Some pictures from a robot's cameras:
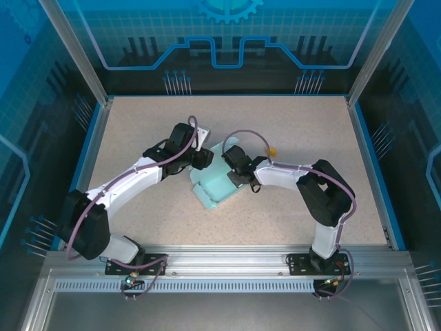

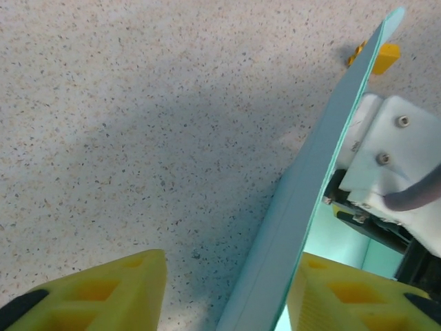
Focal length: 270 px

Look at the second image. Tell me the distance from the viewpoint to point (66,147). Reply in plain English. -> Looking through the camera, point (66,147) is about 25.5 centimeters away.
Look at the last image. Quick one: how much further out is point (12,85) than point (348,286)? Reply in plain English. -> From the viewpoint, point (12,85) is farther than point (348,286) by approximately 20.1 centimeters.
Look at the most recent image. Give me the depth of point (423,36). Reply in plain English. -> Along the camera's viewing axis, point (423,36) is 33.2 centimeters out.
